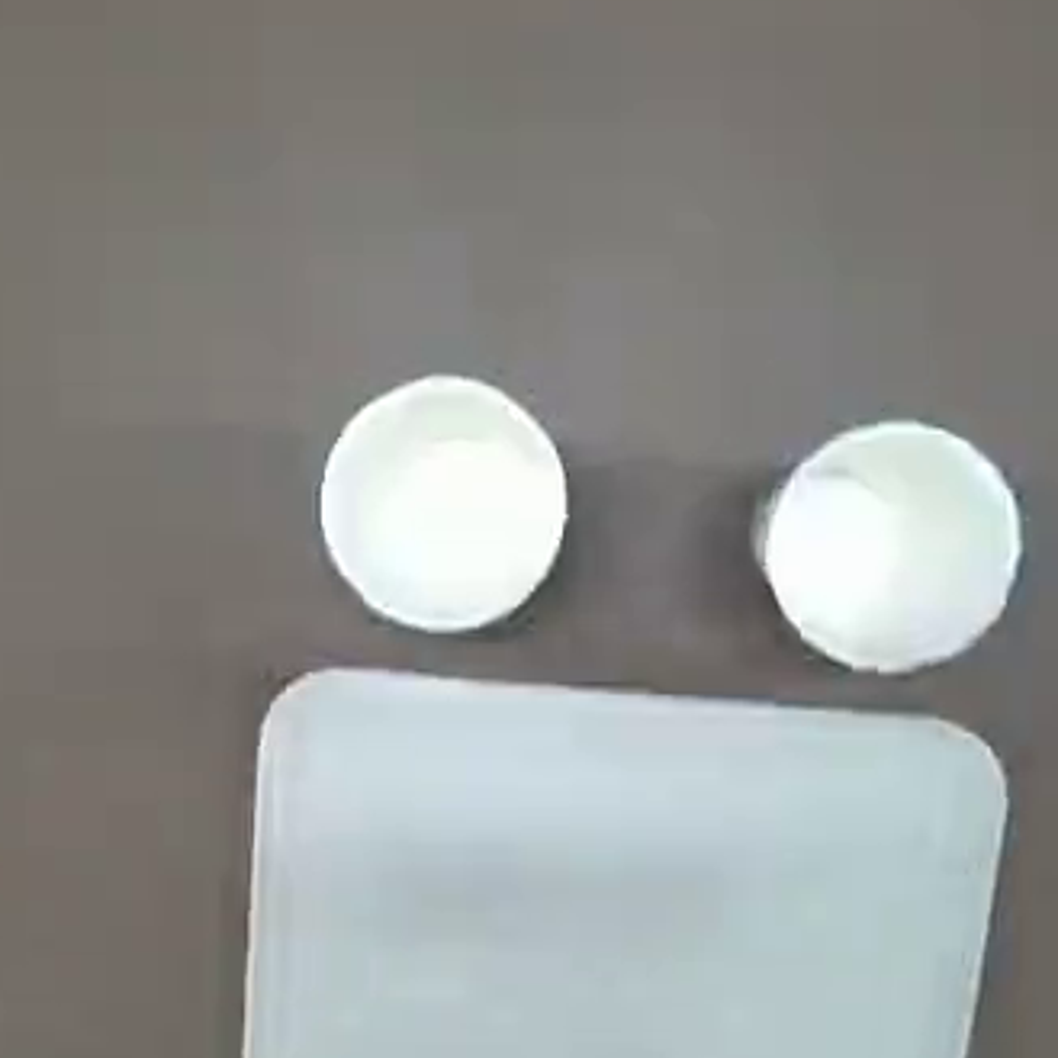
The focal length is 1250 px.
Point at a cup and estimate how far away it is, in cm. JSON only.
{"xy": [442, 500], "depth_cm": 50.1}
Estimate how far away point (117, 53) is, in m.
0.478
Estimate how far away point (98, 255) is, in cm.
49.1
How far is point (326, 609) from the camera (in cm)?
51.0
